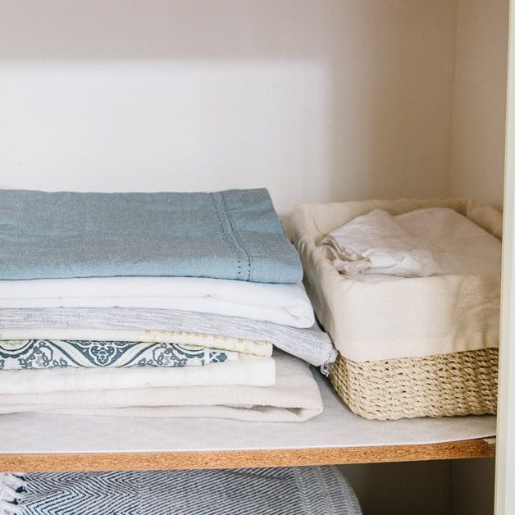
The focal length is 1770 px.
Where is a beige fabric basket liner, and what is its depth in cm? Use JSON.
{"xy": [398, 299], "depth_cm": 151.8}
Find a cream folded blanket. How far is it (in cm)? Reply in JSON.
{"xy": [98, 403], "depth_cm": 155.4}
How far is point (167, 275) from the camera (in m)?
1.53
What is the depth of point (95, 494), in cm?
174.0
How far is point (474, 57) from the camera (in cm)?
190.2
